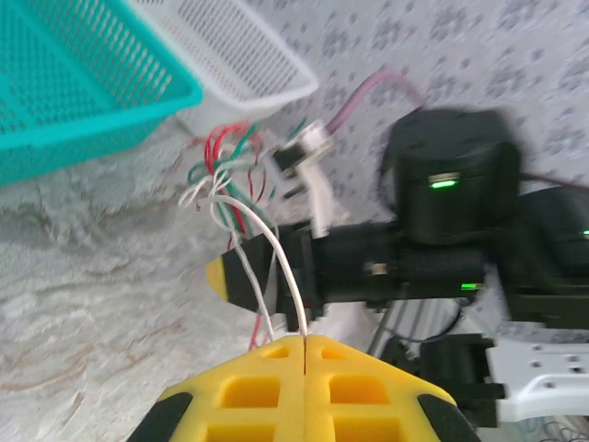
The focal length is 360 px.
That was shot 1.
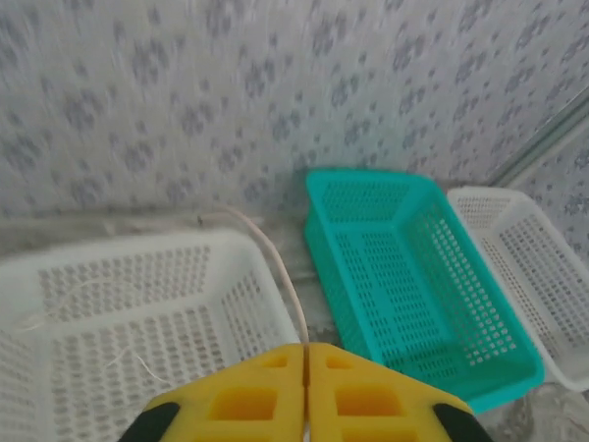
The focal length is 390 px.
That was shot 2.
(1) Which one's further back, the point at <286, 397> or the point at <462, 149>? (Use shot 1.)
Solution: the point at <462, 149>
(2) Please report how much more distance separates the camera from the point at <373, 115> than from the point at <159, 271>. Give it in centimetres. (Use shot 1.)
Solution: 24.2 cm
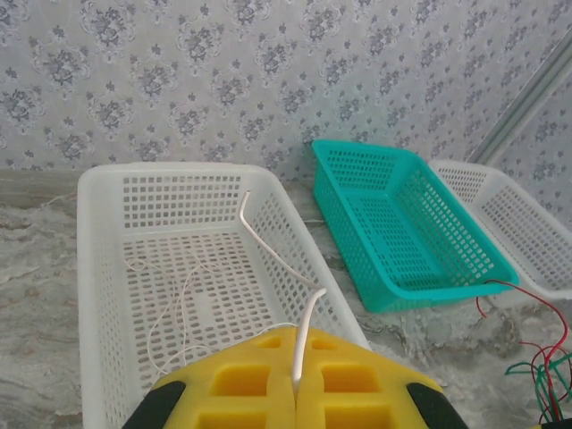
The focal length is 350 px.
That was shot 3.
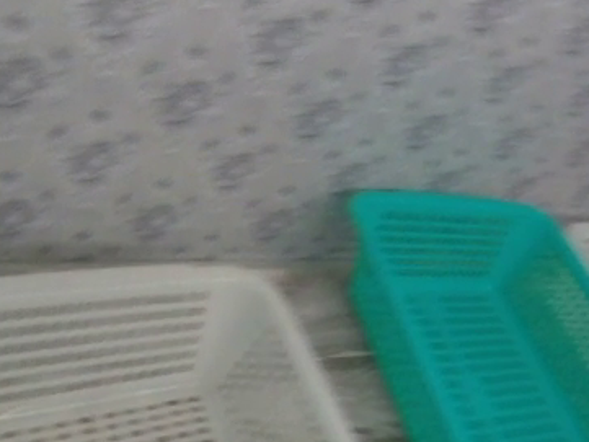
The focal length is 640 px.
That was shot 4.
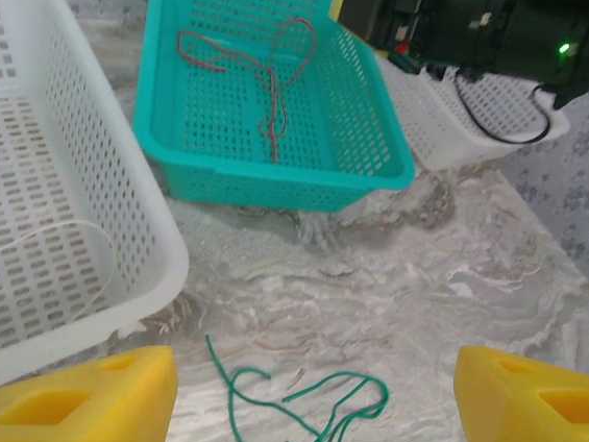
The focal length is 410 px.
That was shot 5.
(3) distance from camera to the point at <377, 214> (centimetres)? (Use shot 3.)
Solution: 72.6 cm
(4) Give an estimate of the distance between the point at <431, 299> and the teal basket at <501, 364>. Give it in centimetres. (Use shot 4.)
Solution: 10.2 cm
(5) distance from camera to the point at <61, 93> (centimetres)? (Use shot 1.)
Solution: 41.9 cm
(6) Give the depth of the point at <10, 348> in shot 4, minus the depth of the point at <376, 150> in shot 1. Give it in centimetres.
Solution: -20.3 cm
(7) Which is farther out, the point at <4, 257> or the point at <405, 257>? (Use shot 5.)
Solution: the point at <405, 257>
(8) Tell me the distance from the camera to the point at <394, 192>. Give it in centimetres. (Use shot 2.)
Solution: 64.5 cm
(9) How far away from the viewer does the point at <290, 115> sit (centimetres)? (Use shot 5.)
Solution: 54.4 cm
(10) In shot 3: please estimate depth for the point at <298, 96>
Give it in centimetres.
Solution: 61.4 cm
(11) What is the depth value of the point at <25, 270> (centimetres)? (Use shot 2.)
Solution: 34.1 cm
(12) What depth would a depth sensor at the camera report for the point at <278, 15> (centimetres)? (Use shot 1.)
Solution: 61.3 cm
